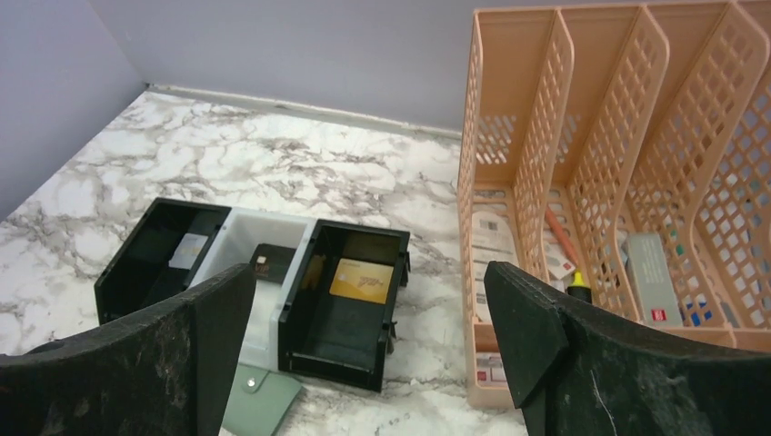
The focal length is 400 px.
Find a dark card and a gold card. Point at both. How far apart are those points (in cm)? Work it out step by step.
Dark card: at (272, 263), depth ≈ 54.7 cm
Gold card: at (361, 281), depth ≈ 52.6 cm
Difference across the image ≈ 12.7 cm
Depth difference = 54.7 - 52.6 = 2.1 cm
Distance = √(difference across the image² + depth difference²) = √(12.7² + 2.1²) = 12.9 cm
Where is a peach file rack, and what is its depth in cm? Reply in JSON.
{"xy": [582, 136], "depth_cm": 51.0}
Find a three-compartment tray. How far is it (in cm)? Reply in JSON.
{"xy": [337, 366], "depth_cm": 42.7}
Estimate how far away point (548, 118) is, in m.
0.42
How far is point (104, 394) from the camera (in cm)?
6.9
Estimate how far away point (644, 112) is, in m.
0.37
